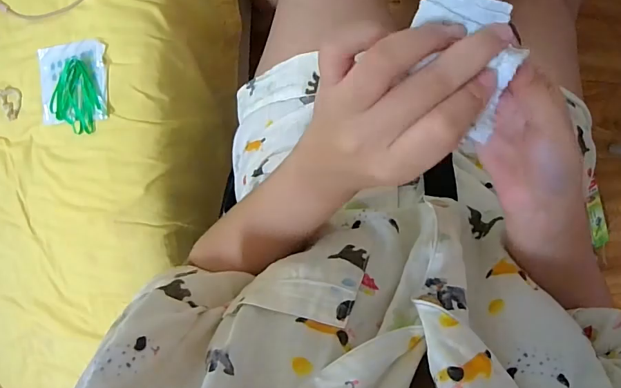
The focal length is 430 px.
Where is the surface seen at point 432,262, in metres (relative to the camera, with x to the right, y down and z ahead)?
(0.080, 0.047, 0.274)

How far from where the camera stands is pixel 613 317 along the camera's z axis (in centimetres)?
25.5

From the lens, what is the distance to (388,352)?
0.221 metres

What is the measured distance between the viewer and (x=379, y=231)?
0.326 meters

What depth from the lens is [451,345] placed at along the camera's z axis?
212 mm

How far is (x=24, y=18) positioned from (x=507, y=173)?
26.99 inches

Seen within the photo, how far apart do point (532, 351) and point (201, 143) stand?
531 millimetres

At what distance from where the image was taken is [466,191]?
0.375 metres

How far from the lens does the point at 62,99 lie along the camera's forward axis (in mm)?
515

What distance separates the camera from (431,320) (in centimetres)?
22.7

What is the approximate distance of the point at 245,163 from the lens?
1.608ft

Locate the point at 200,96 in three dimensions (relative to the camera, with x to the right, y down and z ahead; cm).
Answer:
(-16.7, -14.2, 61.1)

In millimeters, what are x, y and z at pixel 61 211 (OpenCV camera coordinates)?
(-378, 39, 567)

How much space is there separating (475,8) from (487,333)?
199 mm

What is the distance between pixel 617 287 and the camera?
0.870 meters

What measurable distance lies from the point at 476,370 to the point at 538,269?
0.118 meters

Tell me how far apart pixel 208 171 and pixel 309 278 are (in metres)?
0.405
